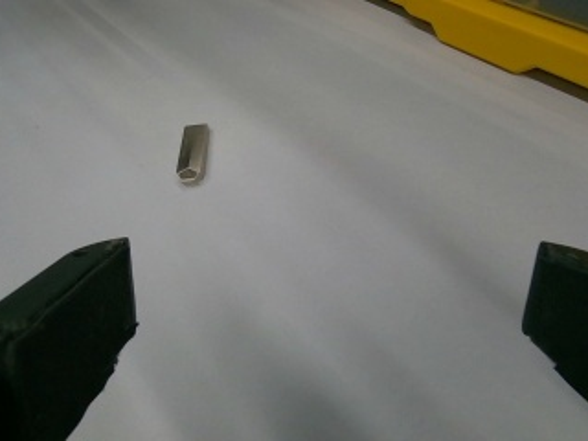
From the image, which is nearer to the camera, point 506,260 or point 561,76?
point 506,260

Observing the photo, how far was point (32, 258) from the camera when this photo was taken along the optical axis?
6.76 inches

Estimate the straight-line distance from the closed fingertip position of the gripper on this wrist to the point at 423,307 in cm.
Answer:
5.6

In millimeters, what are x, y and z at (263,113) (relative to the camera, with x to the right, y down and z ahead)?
(-16, -57, 213)

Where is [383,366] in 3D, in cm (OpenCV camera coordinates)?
(3.0, 4.9, 13.3)

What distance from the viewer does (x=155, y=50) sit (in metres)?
0.26

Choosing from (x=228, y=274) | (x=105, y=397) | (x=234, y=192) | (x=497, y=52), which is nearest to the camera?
(x=105, y=397)

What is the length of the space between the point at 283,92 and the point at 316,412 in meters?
0.16

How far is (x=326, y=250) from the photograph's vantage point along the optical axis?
0.16 meters

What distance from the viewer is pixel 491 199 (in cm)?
16.8

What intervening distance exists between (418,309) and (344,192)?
2.37 inches

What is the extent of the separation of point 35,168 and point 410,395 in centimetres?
20.6

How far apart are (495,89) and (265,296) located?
16.1cm

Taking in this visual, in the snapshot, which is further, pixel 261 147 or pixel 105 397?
pixel 261 147

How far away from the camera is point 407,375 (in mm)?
131

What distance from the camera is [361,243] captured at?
161 millimetres

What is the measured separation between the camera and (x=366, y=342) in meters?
0.14

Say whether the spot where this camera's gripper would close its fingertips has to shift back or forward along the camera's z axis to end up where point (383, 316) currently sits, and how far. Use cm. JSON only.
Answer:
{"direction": "forward", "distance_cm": 3.0}

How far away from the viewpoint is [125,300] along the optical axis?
0.08m

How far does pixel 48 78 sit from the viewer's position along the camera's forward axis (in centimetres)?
25.3

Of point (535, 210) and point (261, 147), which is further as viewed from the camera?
point (261, 147)

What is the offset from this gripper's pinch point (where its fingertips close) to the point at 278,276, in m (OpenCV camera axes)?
(-0.013, 0.015, 0.043)

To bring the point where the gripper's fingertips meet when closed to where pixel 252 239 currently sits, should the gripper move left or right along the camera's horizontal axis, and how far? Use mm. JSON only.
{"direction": "left", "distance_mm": 24}

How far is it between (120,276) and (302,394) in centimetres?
7.7

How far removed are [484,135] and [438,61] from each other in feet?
0.20

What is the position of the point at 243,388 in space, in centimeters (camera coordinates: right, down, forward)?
(-1.7, 5.6, 13.3)

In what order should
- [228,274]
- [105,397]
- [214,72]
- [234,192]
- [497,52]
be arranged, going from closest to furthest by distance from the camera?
1. [105,397]
2. [228,274]
3. [234,192]
4. [497,52]
5. [214,72]
